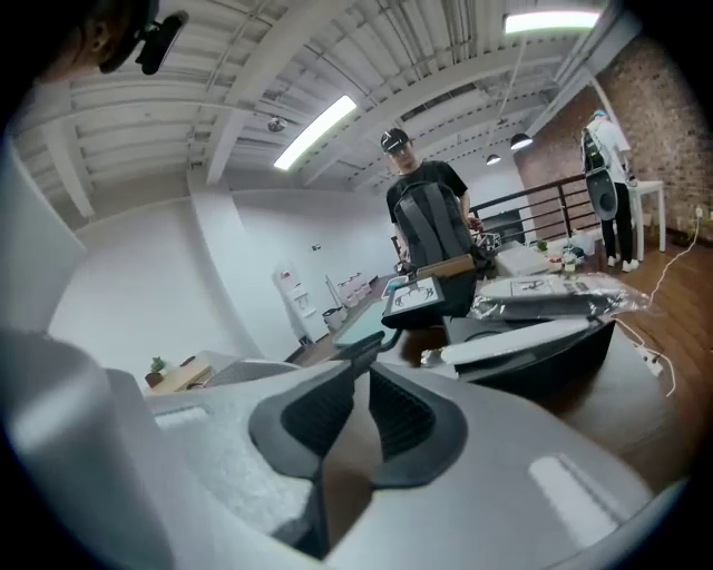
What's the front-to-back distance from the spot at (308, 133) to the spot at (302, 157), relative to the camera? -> It's 3.8 feet farther away.
